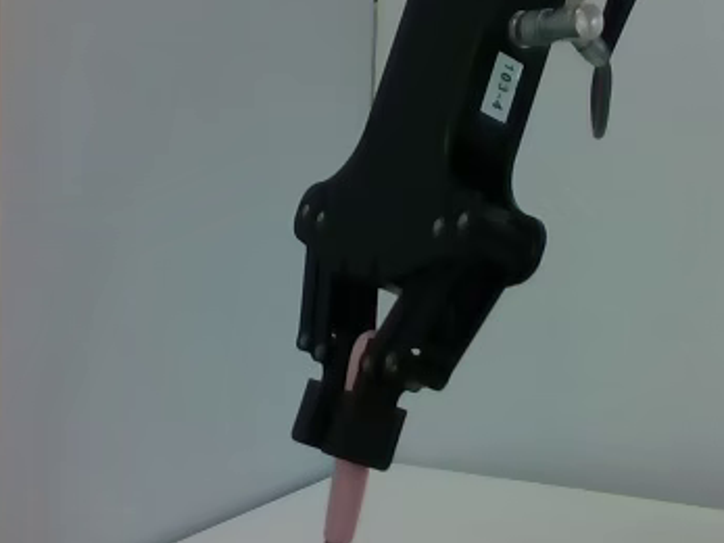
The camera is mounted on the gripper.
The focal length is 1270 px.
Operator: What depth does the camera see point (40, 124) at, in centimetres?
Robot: 62.1 centimetres
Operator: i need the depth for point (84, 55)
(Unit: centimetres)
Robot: 64.9 centimetres
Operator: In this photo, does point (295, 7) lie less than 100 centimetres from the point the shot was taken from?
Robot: Yes
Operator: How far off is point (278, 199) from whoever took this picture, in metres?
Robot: 0.847 metres
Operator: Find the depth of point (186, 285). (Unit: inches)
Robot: 29.5 inches
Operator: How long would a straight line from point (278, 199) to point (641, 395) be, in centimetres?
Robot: 29.5 centimetres
